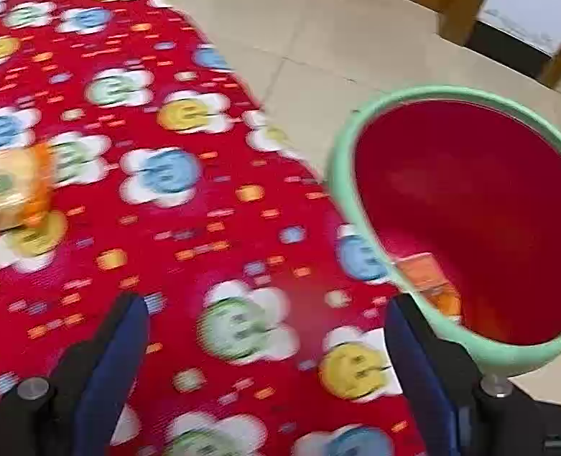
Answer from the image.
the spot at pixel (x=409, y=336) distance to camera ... 9.9 cm
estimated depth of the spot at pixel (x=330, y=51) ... 126.2 cm
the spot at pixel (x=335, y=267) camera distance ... 20.6 cm
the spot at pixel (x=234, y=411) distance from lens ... 16.3 cm
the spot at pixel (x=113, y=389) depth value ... 8.6 cm
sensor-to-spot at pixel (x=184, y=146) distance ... 22.7 cm
